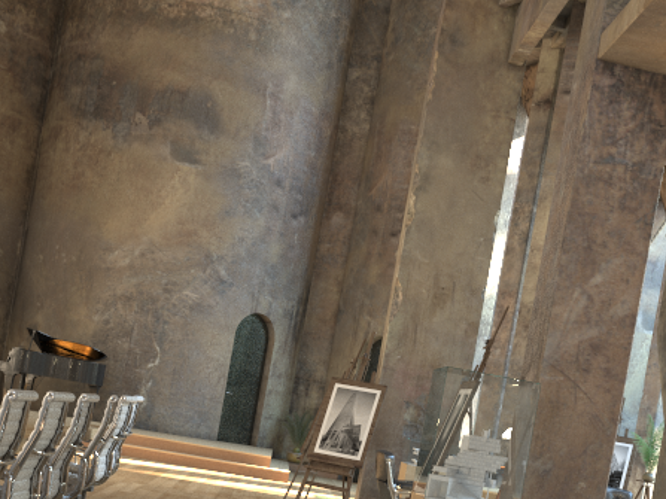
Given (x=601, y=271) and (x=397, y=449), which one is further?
(x=397, y=449)

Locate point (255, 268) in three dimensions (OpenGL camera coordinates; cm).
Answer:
(-130, -36, -2288)

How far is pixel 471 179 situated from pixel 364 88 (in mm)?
9002

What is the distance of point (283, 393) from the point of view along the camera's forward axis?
2365 cm

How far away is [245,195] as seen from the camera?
22.8 metres

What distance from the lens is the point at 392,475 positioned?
38.1 feet

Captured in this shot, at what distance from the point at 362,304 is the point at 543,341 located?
14.5 metres

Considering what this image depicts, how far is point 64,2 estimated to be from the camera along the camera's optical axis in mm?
24582

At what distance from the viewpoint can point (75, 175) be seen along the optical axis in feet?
75.4

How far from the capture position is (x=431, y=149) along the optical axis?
52.9 feet

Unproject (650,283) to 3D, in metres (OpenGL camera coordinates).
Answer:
(6.01, -0.61, -24.61)

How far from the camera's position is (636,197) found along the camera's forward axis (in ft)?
29.7

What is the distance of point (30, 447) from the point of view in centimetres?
576

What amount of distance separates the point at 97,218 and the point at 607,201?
1470cm

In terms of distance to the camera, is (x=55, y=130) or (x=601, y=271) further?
(x=55, y=130)

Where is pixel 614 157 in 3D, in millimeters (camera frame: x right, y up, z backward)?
(1942, 642, -9093)

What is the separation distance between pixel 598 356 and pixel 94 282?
14658 mm

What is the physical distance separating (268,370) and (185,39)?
564 cm

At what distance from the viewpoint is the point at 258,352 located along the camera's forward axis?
23.2 m

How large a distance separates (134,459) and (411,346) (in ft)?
17.3

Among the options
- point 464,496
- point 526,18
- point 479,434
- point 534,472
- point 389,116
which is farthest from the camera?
point 479,434

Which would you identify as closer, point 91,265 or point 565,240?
point 565,240

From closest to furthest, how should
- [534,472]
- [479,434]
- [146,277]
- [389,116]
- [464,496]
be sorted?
1. [534,472]
2. [146,277]
3. [389,116]
4. [464,496]
5. [479,434]
